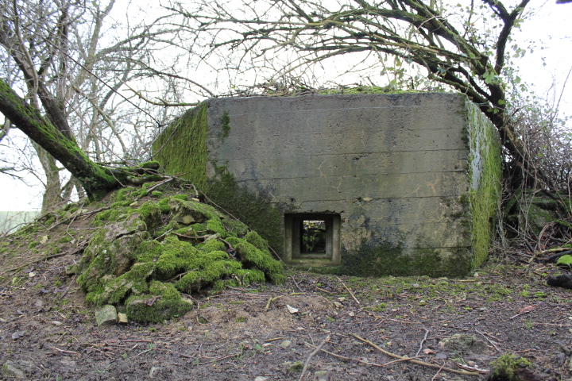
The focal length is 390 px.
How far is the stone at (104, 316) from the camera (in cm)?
282.6
